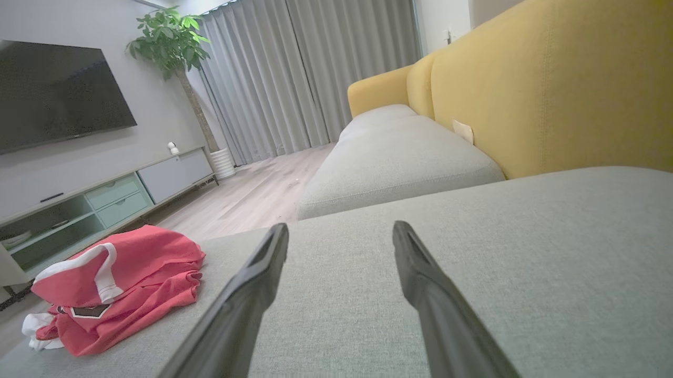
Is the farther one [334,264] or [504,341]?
[334,264]

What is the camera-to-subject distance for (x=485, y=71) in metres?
0.685

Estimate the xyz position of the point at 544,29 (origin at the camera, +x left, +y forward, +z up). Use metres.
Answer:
(-0.379, 0.452, 0.330)

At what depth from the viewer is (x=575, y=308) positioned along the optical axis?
194 millimetres

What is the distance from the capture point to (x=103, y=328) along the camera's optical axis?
305mm

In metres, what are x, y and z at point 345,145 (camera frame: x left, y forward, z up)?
(-0.038, 1.191, 0.296)

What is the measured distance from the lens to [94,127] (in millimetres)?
2134

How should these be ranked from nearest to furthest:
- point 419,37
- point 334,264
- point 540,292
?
point 540,292
point 334,264
point 419,37

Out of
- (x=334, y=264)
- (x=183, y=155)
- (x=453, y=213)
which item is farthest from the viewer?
(x=183, y=155)

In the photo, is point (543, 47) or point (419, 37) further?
point (419, 37)

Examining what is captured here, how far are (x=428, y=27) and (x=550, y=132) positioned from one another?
267.2 centimetres

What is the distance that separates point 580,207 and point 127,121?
3257mm

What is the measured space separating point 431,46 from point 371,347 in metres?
3.114

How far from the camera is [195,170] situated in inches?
111.07

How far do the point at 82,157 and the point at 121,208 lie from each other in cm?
61.7

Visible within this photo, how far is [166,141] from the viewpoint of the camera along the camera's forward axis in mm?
2945

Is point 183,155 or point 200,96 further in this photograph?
point 200,96

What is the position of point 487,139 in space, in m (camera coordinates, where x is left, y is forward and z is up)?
(-0.435, 0.743, 0.205)

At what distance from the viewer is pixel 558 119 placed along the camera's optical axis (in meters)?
0.485

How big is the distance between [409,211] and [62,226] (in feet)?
7.468

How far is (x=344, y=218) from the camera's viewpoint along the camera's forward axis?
45.9 centimetres

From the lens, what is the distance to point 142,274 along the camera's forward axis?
0.359m

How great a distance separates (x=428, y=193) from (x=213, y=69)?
13.419 ft
